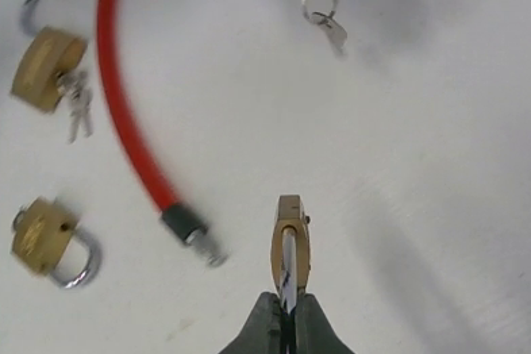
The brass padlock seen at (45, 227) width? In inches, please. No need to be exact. ~2 in
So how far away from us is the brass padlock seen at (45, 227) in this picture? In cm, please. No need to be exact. ~38 cm
